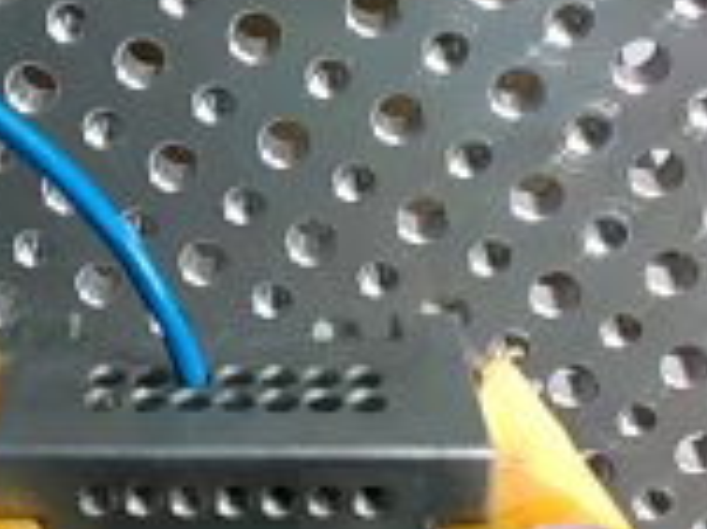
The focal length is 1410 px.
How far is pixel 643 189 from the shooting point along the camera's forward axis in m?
0.250

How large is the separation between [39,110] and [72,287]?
0.118 ft

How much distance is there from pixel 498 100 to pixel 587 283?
39 millimetres

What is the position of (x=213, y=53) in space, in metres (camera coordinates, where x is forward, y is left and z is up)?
(0.236, 0.024, 0.036)

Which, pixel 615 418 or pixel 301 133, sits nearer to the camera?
pixel 301 133

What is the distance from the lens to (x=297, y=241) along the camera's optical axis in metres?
0.256

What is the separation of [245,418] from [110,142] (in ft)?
0.465

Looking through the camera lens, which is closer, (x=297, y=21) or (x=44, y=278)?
(x=297, y=21)

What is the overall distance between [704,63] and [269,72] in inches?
2.81

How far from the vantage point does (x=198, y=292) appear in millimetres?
259

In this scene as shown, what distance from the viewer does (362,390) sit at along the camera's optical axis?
0.115m

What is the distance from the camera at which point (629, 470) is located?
0.278 meters

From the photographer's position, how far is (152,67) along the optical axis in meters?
0.242

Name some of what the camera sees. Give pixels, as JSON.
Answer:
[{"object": "grey connector", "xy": [236, 437]}]

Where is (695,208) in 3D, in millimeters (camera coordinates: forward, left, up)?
(251, -59, 10)

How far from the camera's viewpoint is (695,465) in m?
0.279

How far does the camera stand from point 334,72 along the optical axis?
9.50 inches
